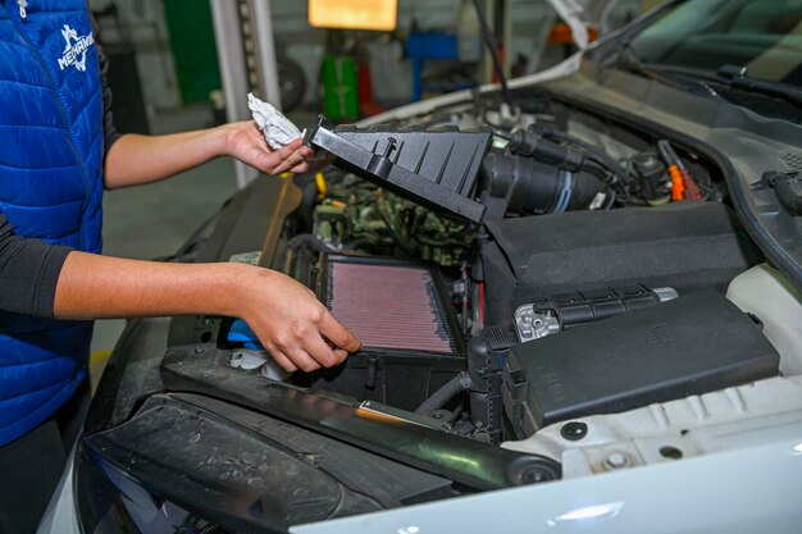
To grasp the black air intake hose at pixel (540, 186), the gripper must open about 7.7 cm.
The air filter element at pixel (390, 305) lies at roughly 109.4 cm from the camera.
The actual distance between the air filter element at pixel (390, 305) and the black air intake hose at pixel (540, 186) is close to 29.9 cm.
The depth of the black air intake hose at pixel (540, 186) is 118.0 cm.
